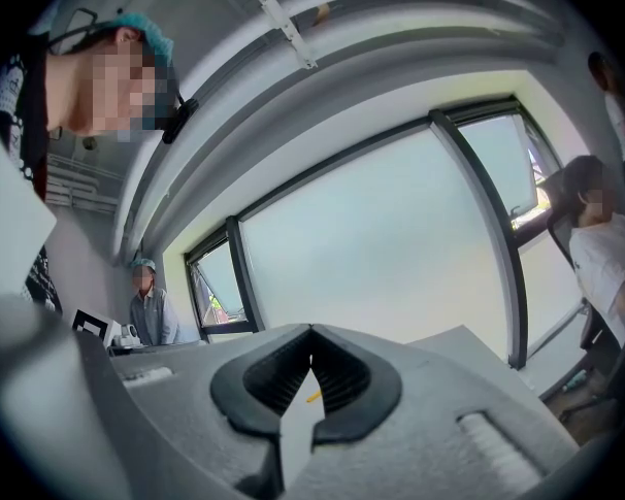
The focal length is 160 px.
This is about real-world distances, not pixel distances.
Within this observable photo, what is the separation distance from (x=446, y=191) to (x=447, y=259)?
0.394 metres

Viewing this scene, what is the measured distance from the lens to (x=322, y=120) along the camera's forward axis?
618 millimetres

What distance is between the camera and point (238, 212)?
1173 millimetres

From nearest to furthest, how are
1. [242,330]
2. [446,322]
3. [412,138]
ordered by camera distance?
1. [446,322]
2. [412,138]
3. [242,330]

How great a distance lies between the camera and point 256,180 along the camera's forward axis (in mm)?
892

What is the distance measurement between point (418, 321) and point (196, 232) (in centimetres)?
176.4

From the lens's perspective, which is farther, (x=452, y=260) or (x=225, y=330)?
(x=225, y=330)

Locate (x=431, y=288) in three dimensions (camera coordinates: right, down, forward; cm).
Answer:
(65.9, 21.7, 73.1)

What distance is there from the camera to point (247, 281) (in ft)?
3.594

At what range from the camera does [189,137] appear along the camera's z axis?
571 mm

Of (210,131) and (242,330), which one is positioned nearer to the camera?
(210,131)

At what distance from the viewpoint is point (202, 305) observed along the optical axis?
146.5 cm

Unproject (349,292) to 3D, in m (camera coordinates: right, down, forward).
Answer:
(0.219, 0.255, 0.905)

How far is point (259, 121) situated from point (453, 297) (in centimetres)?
147.4

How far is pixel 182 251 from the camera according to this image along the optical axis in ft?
4.545

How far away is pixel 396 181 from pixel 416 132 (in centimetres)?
39.7

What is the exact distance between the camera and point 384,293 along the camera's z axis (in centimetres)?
83.0

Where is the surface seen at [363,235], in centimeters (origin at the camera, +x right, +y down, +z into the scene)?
(30.0, -8.4, 88.7)

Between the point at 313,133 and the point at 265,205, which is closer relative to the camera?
the point at 313,133

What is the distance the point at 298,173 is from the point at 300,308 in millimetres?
912

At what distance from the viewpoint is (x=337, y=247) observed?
942 mm

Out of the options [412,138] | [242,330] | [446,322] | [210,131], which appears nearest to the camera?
[210,131]

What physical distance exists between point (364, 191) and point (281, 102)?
2.302ft
